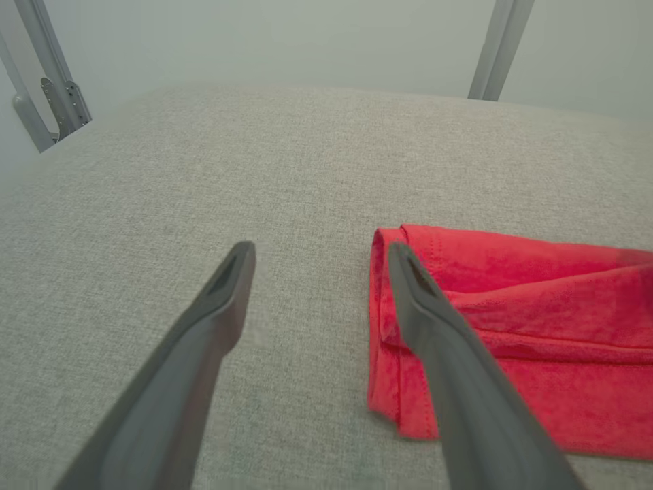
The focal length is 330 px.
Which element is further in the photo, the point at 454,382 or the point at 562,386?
the point at 562,386

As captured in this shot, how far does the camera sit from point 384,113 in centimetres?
34.3

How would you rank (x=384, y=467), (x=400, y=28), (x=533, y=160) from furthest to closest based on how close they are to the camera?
(x=400, y=28), (x=533, y=160), (x=384, y=467)

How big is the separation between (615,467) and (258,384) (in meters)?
0.153

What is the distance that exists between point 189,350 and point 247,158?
0.220 m

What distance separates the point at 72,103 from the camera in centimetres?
72.5

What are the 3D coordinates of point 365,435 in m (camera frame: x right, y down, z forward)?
(0.017, 0.080, 0.142)

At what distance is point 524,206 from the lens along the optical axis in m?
0.238

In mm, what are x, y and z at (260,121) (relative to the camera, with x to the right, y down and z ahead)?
(-64, -120, 317)

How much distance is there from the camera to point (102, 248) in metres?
0.194

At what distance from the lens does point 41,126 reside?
0.658 meters

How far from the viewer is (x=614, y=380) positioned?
0.494 feet

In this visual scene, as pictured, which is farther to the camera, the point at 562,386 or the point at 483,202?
the point at 483,202

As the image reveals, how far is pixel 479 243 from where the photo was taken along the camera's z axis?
17.6 centimetres

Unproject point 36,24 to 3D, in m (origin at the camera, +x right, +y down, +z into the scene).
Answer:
(-0.587, -0.447, 0.604)

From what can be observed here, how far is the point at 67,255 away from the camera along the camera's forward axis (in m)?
0.190

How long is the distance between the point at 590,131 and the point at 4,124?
932mm

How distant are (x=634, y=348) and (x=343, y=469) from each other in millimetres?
144

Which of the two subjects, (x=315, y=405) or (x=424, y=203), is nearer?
(x=315, y=405)

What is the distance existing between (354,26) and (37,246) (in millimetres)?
645

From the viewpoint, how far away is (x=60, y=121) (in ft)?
2.379

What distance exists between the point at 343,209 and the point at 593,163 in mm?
228

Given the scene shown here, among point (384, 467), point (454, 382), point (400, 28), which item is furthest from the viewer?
point (400, 28)
